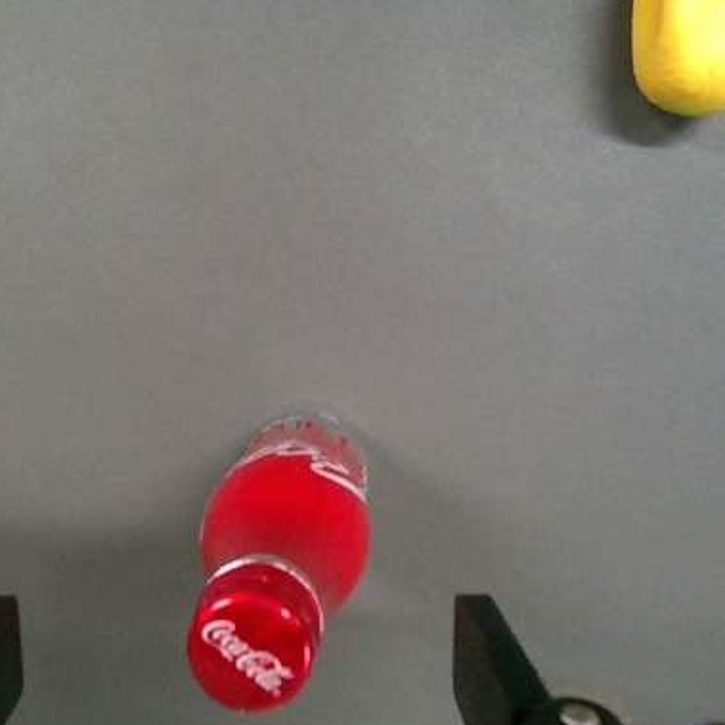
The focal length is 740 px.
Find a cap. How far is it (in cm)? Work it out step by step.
Pixel: (255, 632)
Edges: (233, 708), (276, 561)
Size in pixels = sqrt((276 - 233)^2 + (708 - 561)^2) = 153 px
Actual size: about 3.0 cm
Distance from the camera = focal length * actual size / size in pixels = 740 * 3.0 / 153 = 14.5 cm
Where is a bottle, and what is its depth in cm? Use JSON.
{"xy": [285, 538], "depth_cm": 18.1}
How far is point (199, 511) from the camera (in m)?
0.34
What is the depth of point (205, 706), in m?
0.34
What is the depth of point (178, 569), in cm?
34.0
